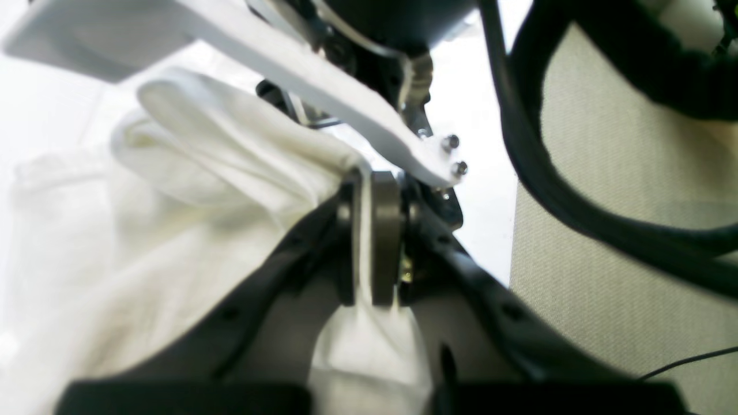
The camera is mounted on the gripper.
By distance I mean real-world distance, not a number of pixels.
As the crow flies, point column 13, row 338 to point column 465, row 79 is 0.252 meters.
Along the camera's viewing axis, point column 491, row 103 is 0.192 meters out.
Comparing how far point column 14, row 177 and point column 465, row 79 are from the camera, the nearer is point column 14, row 177.
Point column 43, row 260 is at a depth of 0.129 meters.
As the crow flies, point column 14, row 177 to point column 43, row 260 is 0.039 meters.
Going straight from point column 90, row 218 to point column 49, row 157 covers 0.035 meters.
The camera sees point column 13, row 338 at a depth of 0.123 meters.
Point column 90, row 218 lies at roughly 0.133 meters from the camera.
